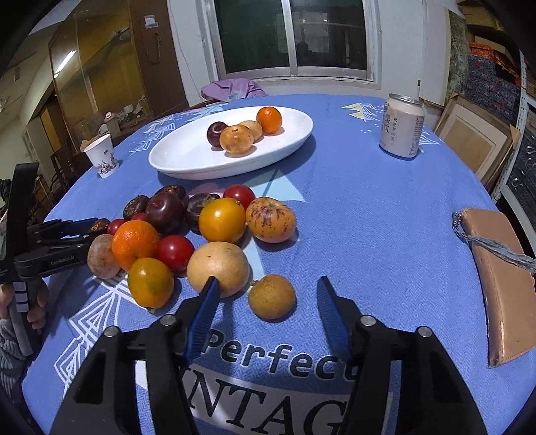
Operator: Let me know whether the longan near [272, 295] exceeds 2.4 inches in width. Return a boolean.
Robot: False
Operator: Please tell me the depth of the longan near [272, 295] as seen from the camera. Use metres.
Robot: Roughly 0.11 metres
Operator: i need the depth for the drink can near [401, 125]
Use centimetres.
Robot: Roughly 21 centimetres
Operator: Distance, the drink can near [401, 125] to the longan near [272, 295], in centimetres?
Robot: Roughly 27 centimetres
